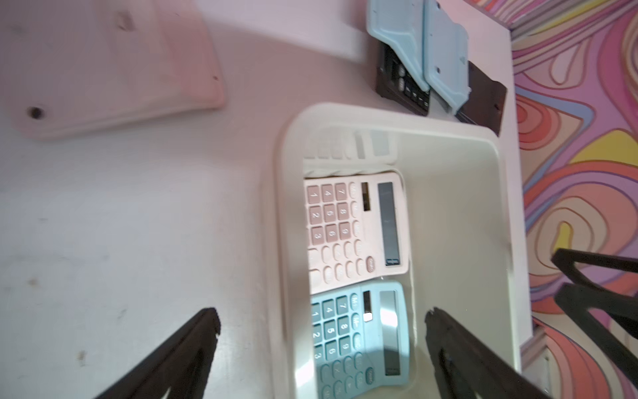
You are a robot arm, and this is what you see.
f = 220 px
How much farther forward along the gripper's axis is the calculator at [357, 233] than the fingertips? 14.9 centimeters from the fingertips.
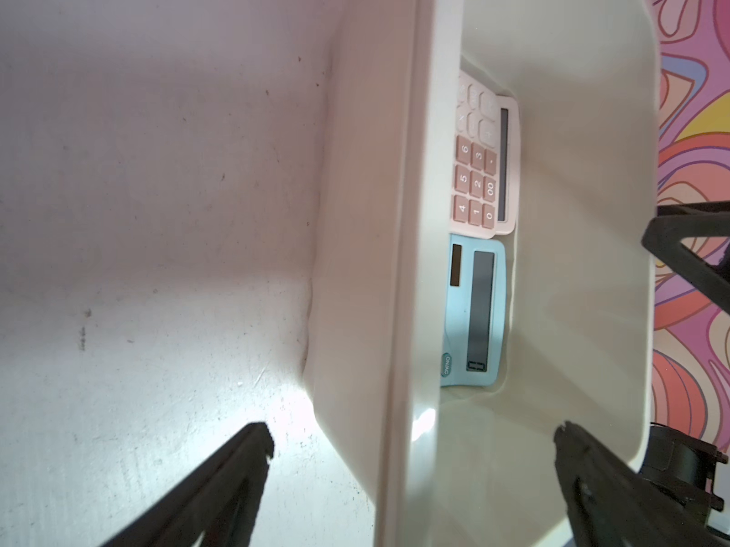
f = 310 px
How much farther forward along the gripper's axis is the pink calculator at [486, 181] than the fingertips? 19.2 centimeters from the fingertips.
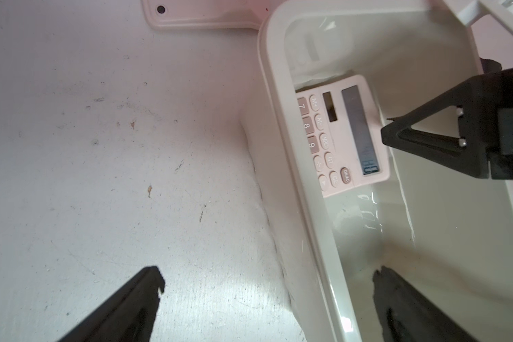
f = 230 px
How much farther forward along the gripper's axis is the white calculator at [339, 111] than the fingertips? 18.4 centimeters from the fingertips.
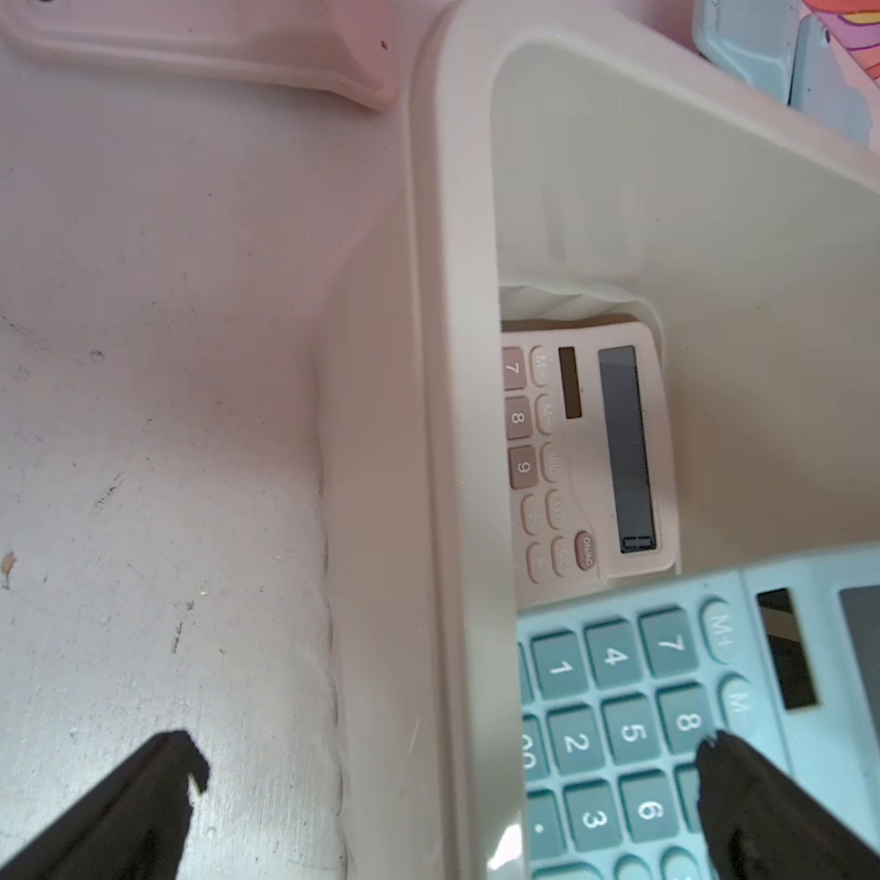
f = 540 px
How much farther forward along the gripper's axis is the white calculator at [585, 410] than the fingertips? 17.7 centimeters from the fingertips.
